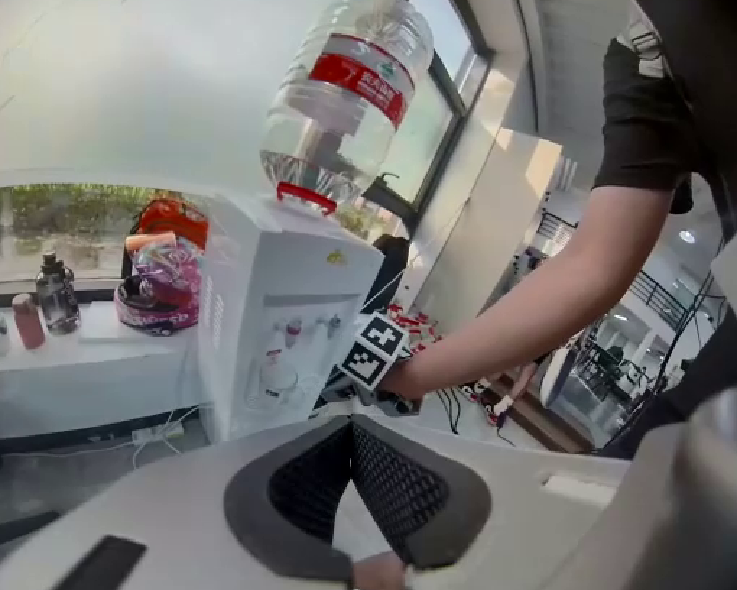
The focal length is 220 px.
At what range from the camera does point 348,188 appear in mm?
383

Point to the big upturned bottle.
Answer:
(346,91)

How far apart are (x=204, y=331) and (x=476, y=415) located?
1.894 metres

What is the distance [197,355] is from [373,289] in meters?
0.915

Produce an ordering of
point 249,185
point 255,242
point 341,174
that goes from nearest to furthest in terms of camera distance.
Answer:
point 255,242 → point 341,174 → point 249,185

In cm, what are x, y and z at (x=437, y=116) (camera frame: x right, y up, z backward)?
(46.2, 116.4, -118.2)

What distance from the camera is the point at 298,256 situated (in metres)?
0.316

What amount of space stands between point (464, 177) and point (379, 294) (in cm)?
100.6

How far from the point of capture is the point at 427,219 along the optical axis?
1.511 m

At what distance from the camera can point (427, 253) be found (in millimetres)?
1515

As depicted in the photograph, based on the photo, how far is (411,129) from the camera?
1112 mm

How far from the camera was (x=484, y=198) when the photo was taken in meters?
1.272

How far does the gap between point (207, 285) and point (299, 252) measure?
29.2 centimetres

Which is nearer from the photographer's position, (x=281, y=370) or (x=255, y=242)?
(x=255, y=242)

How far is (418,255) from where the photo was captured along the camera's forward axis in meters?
1.541

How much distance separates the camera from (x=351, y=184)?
14.88 inches

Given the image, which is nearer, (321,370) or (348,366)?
(348,366)

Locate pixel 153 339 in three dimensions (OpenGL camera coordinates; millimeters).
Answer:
(-625, -125, -463)
